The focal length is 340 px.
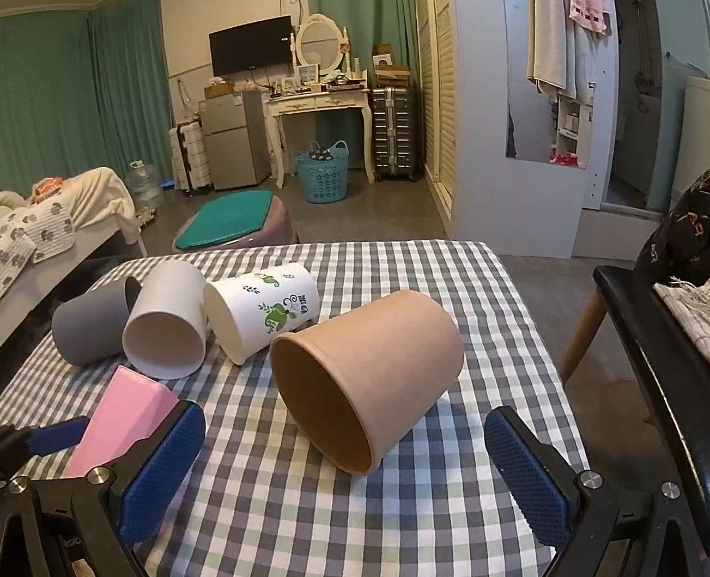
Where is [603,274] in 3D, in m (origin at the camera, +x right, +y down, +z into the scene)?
(0.401, -0.028, 0.435)

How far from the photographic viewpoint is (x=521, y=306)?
296 millimetres

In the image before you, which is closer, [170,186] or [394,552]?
[394,552]

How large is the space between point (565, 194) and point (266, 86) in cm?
238.8

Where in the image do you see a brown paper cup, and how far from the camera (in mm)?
(368, 371), 148 mm

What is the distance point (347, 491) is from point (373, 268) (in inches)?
9.65

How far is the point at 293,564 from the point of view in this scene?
5.04 inches

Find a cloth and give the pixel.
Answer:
(700, 323)

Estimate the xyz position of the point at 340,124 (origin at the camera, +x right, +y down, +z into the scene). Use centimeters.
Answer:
(-10.2, -127.1, 238.7)

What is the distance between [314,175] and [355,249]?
1.682 meters

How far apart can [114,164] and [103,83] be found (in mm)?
977

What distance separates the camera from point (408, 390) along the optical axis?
15.8cm

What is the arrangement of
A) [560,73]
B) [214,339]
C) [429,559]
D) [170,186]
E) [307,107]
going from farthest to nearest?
1. [170,186]
2. [307,107]
3. [560,73]
4. [214,339]
5. [429,559]

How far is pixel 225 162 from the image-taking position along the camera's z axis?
2.444 metres

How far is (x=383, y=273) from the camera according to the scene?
0.357 metres

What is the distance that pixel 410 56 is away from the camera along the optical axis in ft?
7.044

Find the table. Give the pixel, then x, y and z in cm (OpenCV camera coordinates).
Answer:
(346, 541), at (-0.3, 13.2, 14.0)

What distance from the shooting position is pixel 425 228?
1680 millimetres

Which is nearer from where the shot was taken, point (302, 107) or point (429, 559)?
point (429, 559)

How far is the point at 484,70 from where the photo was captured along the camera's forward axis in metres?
0.977
